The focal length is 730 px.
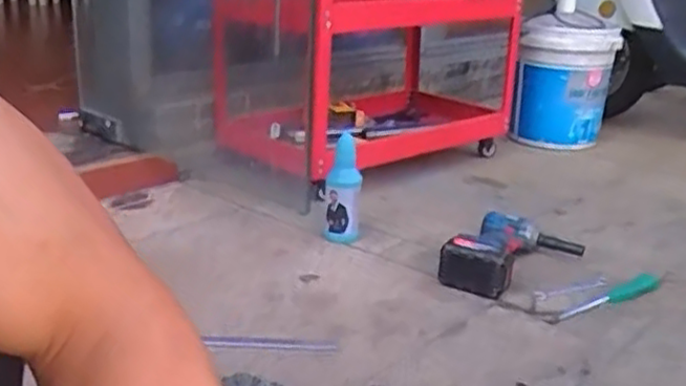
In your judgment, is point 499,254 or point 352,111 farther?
point 352,111

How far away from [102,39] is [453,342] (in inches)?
40.60

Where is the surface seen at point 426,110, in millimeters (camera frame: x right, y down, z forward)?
(217, -214, 1912)

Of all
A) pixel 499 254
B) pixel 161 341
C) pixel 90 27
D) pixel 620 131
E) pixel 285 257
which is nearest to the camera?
pixel 161 341

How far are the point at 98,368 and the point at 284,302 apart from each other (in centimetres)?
85.1

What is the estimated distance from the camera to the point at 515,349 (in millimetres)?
1049

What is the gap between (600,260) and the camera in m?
1.311

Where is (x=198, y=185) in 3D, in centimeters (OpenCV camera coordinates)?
(-31.3, -1.7, 159.4)

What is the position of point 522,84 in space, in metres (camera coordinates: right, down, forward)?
(0.485, -0.293, 1.983)

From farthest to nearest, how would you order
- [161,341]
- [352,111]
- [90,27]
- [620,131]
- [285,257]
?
[620,131], [352,111], [90,27], [285,257], [161,341]

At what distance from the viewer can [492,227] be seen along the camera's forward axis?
1.319m

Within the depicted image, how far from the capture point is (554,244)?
132.1cm

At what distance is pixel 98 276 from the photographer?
1.059 feet

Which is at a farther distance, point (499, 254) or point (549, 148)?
point (549, 148)

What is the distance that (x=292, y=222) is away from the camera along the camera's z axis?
1412mm

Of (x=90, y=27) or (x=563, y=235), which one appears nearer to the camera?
(x=563, y=235)

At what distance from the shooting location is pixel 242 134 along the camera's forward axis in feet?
5.315

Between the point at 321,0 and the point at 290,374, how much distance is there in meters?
0.702

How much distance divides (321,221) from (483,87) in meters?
1.242

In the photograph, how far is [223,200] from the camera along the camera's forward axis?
152.8 centimetres

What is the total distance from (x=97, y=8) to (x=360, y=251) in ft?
2.613

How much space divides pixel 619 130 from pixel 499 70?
431mm

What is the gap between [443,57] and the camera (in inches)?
88.85
